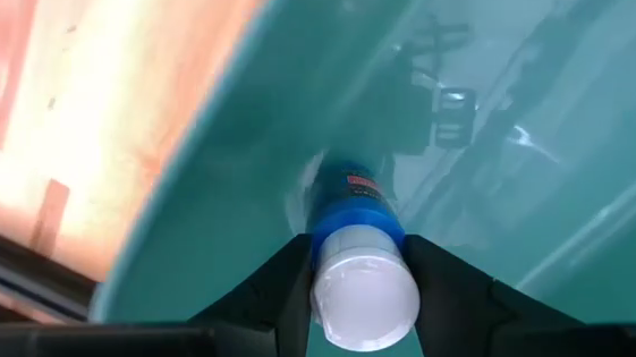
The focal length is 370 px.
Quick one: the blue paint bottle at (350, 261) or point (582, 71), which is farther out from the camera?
point (582, 71)
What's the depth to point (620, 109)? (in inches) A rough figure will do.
6
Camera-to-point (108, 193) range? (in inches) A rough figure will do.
8
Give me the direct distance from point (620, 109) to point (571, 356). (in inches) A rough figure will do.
7
